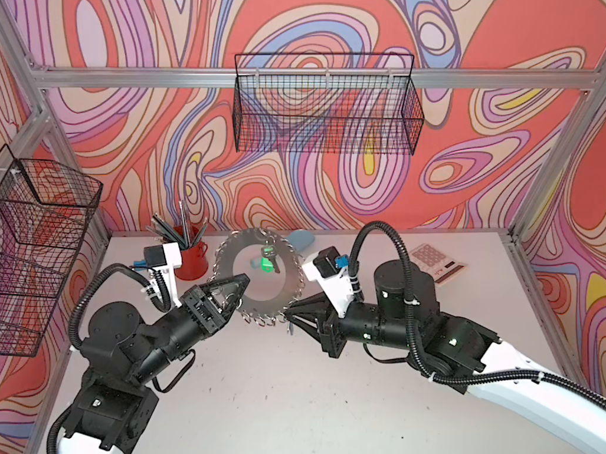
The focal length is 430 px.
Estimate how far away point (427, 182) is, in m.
1.17
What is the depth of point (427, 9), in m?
0.86
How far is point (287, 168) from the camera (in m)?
1.14
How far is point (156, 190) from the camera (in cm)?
116.8
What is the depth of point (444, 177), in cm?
116.8
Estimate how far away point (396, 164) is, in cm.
113.0
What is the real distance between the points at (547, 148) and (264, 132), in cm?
71.3
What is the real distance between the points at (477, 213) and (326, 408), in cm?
74.0
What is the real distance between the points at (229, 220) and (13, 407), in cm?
68.2
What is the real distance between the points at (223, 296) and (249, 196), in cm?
62.6
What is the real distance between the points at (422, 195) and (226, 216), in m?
0.56
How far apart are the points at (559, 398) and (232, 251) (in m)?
0.45
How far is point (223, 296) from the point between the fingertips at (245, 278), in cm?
4.4
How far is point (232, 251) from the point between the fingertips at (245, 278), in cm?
4.7
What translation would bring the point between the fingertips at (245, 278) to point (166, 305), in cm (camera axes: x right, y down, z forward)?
-9.2, 3.4, -8.2
